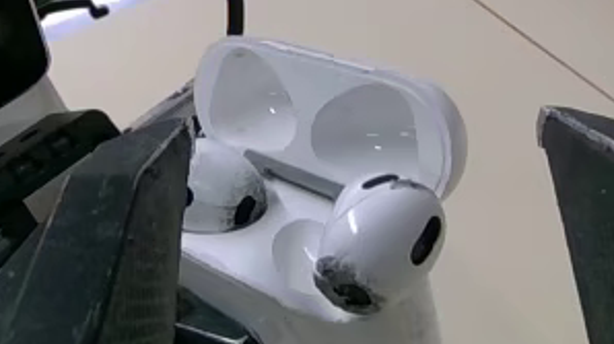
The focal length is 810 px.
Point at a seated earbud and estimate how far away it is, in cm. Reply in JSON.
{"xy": [380, 244], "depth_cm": 12.1}
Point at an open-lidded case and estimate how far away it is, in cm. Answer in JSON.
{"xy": [322, 120], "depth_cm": 14.9}
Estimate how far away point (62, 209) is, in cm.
7.4
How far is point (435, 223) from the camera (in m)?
0.126
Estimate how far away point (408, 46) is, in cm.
53.4
